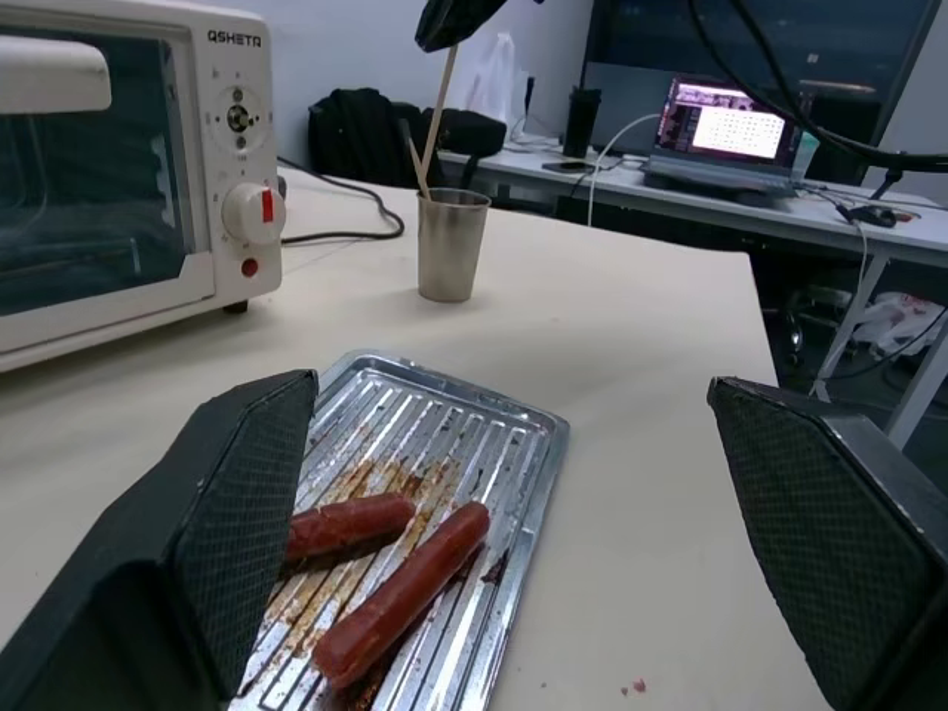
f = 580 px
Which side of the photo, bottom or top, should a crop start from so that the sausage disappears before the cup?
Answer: bottom
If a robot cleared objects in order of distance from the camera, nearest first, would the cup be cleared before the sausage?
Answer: no
